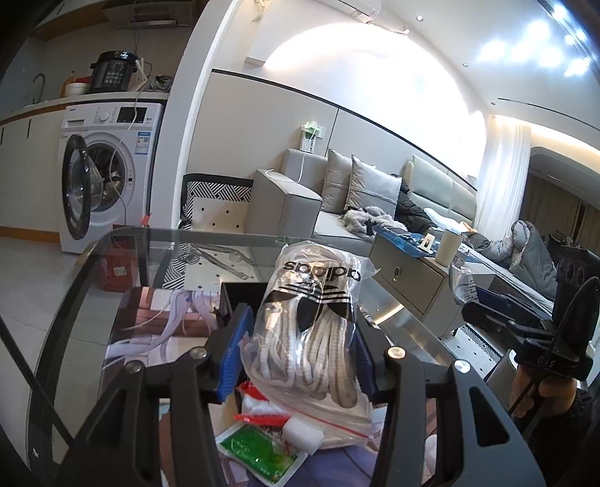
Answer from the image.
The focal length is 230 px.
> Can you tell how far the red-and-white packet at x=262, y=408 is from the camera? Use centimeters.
It's 18.1 cm away.
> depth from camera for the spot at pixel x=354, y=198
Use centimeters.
I'd say 151.2 cm.
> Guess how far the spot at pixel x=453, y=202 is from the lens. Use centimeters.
Its depth is about 243.4 cm.
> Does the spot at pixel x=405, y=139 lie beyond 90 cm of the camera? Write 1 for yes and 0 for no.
1
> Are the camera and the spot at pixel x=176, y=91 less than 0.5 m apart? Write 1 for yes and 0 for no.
0
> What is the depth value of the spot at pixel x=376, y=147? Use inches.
I'd estimate 74.2 in.
